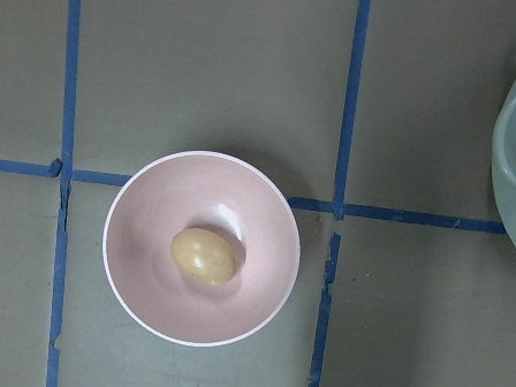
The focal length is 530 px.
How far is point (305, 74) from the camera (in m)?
0.450
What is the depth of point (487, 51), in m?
0.445
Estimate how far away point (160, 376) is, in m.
0.494
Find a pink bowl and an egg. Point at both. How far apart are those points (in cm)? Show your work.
Pink bowl: pixel (211, 190), depth ≈ 45.0 cm
Egg: pixel (200, 253), depth ≈ 43.5 cm
Difference in the image plane ≈ 5.4 cm
Depth difference = 45.0 - 43.5 = 1.5 cm
Total distance = √(difference in the image plane² + depth difference²) = √(5.4² + 1.5²) = 5.6 cm
